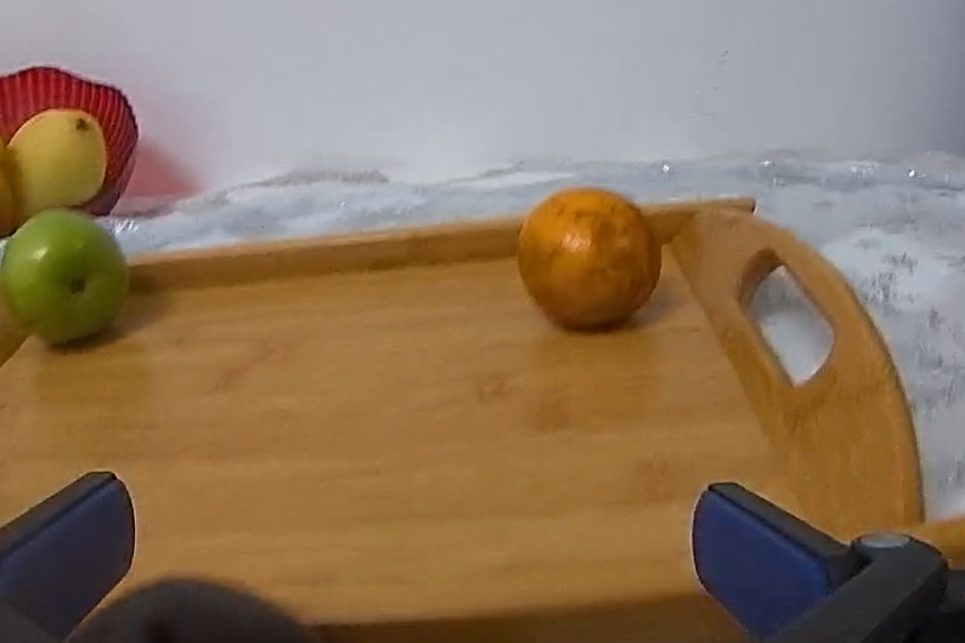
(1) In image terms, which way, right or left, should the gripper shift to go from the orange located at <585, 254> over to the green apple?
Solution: left
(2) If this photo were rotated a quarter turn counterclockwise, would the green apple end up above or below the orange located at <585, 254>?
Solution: below
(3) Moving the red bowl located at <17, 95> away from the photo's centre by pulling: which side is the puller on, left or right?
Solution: left
